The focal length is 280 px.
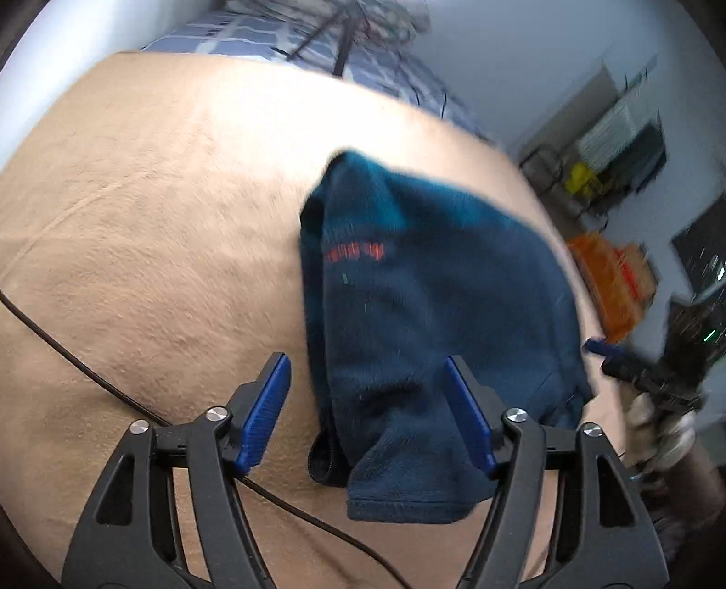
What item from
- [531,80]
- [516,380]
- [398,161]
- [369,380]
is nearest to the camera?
[369,380]

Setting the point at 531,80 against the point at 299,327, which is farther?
the point at 531,80

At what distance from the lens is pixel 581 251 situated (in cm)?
144.6

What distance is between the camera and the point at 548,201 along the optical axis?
6.561 ft

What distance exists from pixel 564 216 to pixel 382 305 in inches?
112.42

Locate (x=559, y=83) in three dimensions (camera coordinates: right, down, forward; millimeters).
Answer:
(1459, -1550, 1235)

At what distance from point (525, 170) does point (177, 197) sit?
251.4cm

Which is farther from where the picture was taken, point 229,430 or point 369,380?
point 369,380

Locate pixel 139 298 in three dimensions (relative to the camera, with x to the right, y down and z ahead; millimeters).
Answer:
(-128, 4, 124)

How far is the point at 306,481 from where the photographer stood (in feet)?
0.43

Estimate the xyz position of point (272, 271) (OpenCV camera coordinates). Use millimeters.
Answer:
(-59, -15, 178)

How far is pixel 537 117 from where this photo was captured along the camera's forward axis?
1.57 meters

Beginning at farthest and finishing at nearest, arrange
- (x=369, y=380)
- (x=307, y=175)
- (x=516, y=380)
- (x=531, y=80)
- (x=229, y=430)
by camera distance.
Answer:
1. (x=531, y=80)
2. (x=307, y=175)
3. (x=516, y=380)
4. (x=369, y=380)
5. (x=229, y=430)

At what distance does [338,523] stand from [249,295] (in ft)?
0.49

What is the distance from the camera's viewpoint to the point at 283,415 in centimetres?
14.4

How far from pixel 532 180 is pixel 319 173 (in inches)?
95.91

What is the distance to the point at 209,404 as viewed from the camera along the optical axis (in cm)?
12.4

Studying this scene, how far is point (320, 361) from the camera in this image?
0.543 ft

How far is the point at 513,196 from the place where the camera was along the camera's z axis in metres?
0.51

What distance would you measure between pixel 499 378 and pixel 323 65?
2.059ft

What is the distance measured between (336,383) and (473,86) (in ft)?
6.61

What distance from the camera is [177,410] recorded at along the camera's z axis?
11.4 cm
